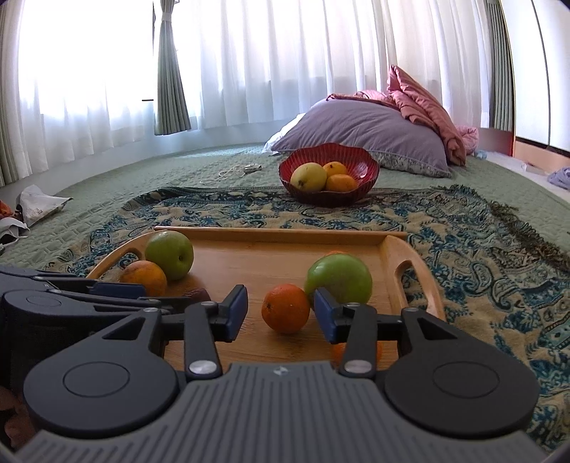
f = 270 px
[request] The surface at [254, 160] to the mandarin at [286, 308], how far, in millimeters?
[reply] approx. 961 millimeters
[request] Tell me which of the surface at [254, 160] and the mandarin at [286, 308] is more distant from the lens.
[reply] the surface at [254, 160]
[request] What distance separates the surface at [474, 136] from the camera, in millimeters?
[reply] approx. 1045 millimeters
[request] How much greater is the camera distance to the surface at [219, 39] than to the surface at [441, 114], in millimeters?
[reply] approx. 584 millimeters
[request] Of the surface at [144, 141] and the surface at [182, 276], which is a longer way from the camera?
[reply] the surface at [144, 141]
